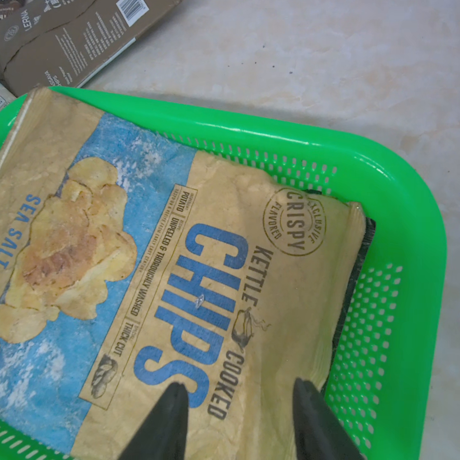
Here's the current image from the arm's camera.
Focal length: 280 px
Input: State the gripper-frame displacement from the fingertips to the basket at (x=403, y=205). Use cm. No need to be exact. Reply in plain English.
Output: That's 10 cm to the right, 2 cm up and 10 cm forward.
